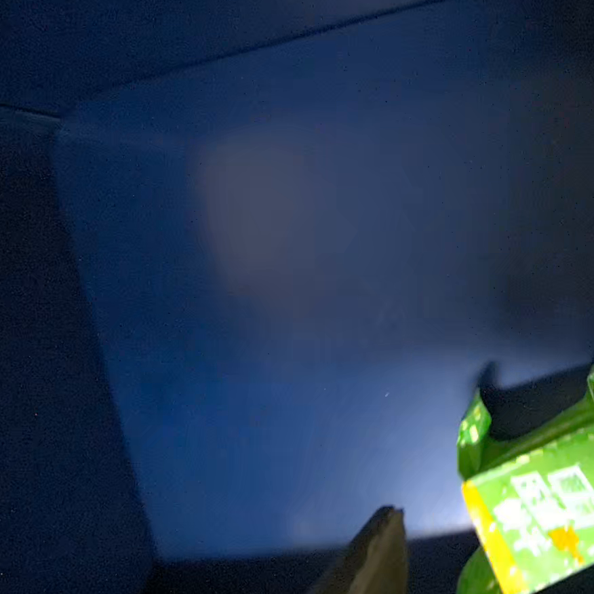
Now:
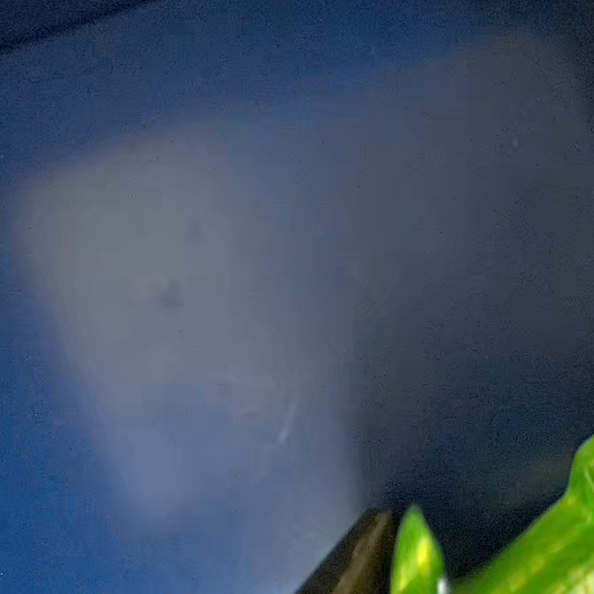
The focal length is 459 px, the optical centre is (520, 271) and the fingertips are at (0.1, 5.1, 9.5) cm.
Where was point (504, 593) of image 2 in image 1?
[526, 445]
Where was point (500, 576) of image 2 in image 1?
[528, 438]
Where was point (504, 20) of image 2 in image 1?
[558, 60]
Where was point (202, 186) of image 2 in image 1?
[342, 154]
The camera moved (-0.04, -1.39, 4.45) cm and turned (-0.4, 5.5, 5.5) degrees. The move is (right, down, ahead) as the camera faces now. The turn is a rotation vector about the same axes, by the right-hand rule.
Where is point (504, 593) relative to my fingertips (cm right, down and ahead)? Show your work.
Same point in image 1: (526, 445)
Lens distortion: small
Corrected for the turn = (526, 445) rotated by (0.4, -5.5, -5.5) degrees = (498, 442)
Shift in y = 442 - 593 = -151 px
Pixels from centre = 442 - 271 = 171 px
Depth = (focal length × move down - pixels from centre × move ahead) / shift = (459 × (-1.39) - 171 × 4.45) / (-151) = (-638.01 - 760.95) / (-151) = -1398.96 / (-151) = 9.3 cm
Right of the camera ≈ -0.4 cm
Down from the camera ≈ 6.1 cm
Offset = (right, down, depth) - fingertips = (-0.4, 6.1, 9.3) - (0.1, 5.1, 9.5) = (-0.5, 1.0, -0.2) cm
Between the fingers? yes
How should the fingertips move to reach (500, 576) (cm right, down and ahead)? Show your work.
Same point in image 1: (528, 438)
Lens distortion: small
Corrected for the turn = (528, 438) rotated by (0.4, -5.5, -5.5) degrees = (500, 435)
Shift in y = 435 - 576 = -141 px
Pixels from centre = 435 - 271 = 164 px
Depth = (focal length × move down - pixels from centre × move ahead) / shift = (459 × (-1.39) - 164 × 4.45) / (-141) = (-638.01 - 729.8) / (-141) = -1367.81 / (-141) = 9.7 cm
Right of the camera ≈ -0.4 cm
Down from the camera ≈ 6.0 cm
Offset = (right, down, depth) - fingertips = (-0.4, 6.0, 9.7) - (0.1, 5.1, 9.5) = (-0.5, 0.9, 0.2) cm
Between the fingers? yes
